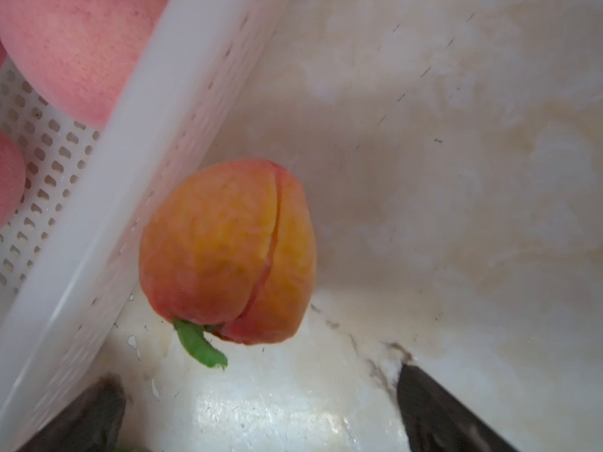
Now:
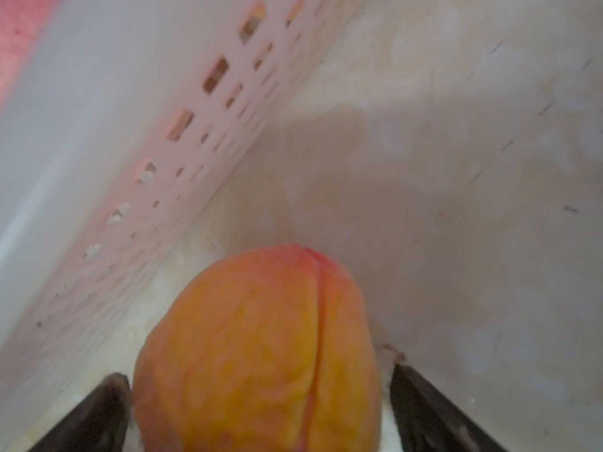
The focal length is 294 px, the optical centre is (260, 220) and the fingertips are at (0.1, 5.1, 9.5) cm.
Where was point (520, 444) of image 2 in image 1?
[405, 300]
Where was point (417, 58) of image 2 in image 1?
[344, 33]
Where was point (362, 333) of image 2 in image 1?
[304, 207]
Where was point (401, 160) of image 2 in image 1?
[332, 107]
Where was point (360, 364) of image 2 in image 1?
[303, 222]
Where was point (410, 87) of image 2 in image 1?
[338, 55]
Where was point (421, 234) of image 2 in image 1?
[345, 160]
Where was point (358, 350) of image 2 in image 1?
[302, 215]
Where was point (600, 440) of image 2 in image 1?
[451, 291]
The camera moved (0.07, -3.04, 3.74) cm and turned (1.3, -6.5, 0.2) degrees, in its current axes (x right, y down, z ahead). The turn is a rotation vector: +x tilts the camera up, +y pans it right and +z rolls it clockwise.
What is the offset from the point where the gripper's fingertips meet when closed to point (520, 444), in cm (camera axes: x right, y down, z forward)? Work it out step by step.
In image 1: (405, 300)
Lens distortion: small
With the camera's turn undone = (405, 300) rotated by (-1.3, 6.5, -0.2) degrees = (451, 312)
Disparity in y = 312 - 444 = -132 px
Pixels from centre = 312 - 220 = 92 px
Depth = (focal length * move down - pixels from centre * move ahead) / disparity = (294 * (-3.04) - 92 * 3.74) / (-132) = (-893.76 - 344.08) / (-132) = -1237.84 / (-132) = 9.4 cm
Right of the camera ≈ 8.4 cm
Down from the camera ≈ 6.7 cm
From the fingertips = (right, down, depth) - fingertips = (8.4, 6.7, 9.4) - (0.1, 5.1, 9.5) = (8.3, 1.6, -0.1) cm
Would closing now pinch that exact spot? no
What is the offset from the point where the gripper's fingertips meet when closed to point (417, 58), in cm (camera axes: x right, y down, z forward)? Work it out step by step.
In image 1: (344, 33)
Lens distortion: small
With the camera's turn undone = (344, 33) rotated by (-1.3, 6.5, -0.2) degrees = (379, 35)
Disparity in x = 379 - 417 = -38 px
Pixels from centre = 379 - 260 = 119 px
Depth = (focal length * move right - pixels from centre * move ahead) / disparity = (294 * 0.07 - 119 * 3.74) / (-38) = (20.58 - 445.06) / (-38) = -424.48 / (-38) = 11.2 cm
Right of the camera ≈ 6.0 cm
Down from the camera ≈ -5.8 cm
From the fingertips = (right, down, depth) - fingertips = (6.0, -5.8, 11.2) - (0.1, 5.1, 9.5) = (5.9, -10.9, 1.7) cm
Would closing now pinch that exact spot? no
